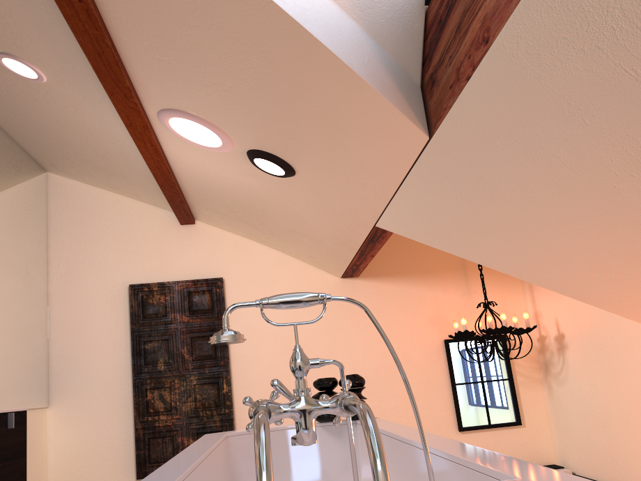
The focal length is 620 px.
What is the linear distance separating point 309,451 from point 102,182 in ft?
8.23

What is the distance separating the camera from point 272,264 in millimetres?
4448

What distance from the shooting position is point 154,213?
4489 mm

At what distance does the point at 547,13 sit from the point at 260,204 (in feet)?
7.93

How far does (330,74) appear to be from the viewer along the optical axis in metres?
1.87

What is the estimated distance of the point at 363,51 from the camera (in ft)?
6.10

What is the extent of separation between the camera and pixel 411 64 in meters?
1.98

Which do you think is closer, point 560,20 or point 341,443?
point 560,20

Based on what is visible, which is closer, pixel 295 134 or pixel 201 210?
pixel 295 134

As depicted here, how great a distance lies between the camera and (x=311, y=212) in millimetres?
3246

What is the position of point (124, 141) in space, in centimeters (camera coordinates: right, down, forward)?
(-103, -52, 327)

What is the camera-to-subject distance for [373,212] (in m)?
2.83

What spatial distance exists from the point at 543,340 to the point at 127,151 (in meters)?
3.01

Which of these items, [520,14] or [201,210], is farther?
[201,210]

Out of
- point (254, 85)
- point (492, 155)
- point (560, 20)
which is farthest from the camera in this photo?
point (254, 85)

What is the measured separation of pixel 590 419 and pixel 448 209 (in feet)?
7.54

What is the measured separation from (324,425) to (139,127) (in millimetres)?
1610

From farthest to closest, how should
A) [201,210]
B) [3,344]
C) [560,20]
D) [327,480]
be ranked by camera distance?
[201,210], [3,344], [327,480], [560,20]

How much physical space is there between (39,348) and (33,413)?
0.42 meters

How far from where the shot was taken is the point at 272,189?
3154 millimetres

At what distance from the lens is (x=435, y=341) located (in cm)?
440

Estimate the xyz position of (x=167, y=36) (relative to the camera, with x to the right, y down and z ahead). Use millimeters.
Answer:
(-502, -668, 2049)

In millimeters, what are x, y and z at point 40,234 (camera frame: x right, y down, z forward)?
(-1916, -40, 4227)
